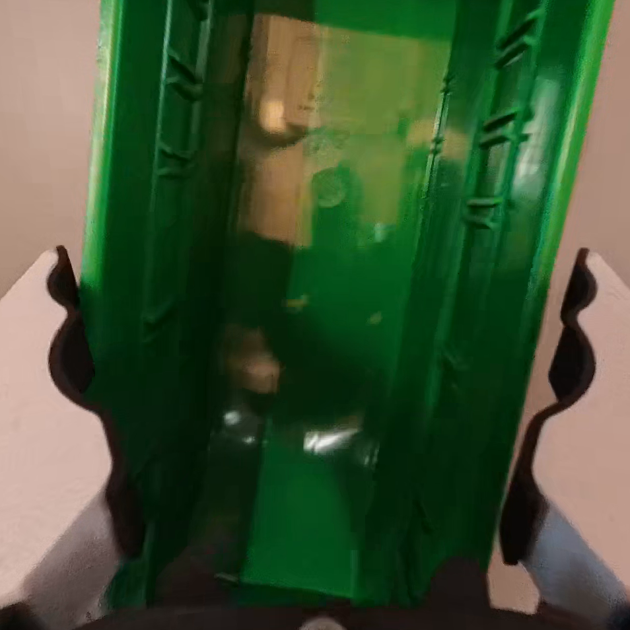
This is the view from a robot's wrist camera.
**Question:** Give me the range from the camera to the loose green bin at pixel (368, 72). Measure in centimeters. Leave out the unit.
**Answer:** 19.1

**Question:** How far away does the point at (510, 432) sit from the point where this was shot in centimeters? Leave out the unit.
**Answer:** 12.5

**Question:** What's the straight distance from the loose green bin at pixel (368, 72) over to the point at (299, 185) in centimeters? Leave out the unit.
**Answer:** 4.9

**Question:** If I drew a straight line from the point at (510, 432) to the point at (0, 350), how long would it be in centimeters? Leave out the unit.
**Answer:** 10.6

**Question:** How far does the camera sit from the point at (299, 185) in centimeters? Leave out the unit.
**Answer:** 19.9

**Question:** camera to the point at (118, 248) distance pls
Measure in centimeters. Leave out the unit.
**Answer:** 12.4

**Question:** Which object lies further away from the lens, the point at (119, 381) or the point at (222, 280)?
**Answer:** point at (222, 280)

